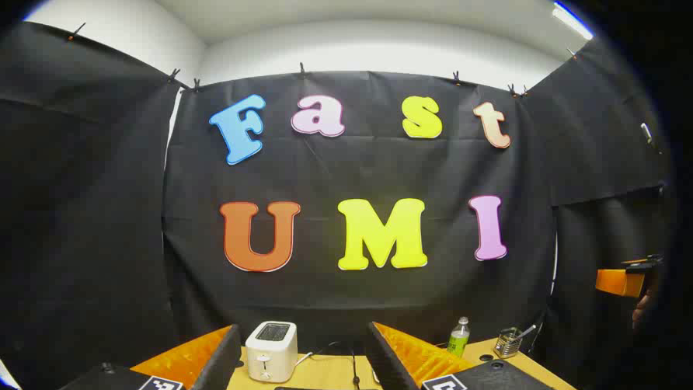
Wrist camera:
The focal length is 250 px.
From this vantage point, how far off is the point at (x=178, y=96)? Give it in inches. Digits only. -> 39.0
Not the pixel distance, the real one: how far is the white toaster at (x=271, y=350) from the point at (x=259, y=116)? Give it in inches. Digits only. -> 39.3
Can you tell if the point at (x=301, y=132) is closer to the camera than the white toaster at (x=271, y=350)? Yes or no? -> no
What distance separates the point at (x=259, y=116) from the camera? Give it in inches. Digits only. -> 39.0
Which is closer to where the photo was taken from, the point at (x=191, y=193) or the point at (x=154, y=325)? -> point at (x=154, y=325)
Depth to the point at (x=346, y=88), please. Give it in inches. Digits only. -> 42.0
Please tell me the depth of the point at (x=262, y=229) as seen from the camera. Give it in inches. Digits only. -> 34.4
